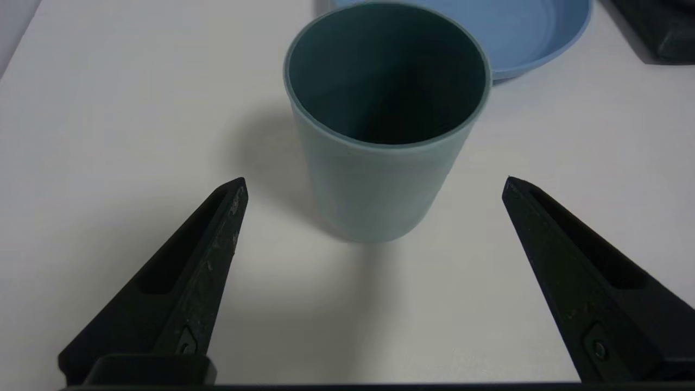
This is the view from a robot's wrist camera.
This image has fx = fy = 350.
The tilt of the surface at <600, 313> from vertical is 0 degrees.
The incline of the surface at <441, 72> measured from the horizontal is 89 degrees.
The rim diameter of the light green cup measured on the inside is 6.8 centimetres.
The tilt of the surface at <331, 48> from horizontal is 89 degrees.
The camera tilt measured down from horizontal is 62 degrees.
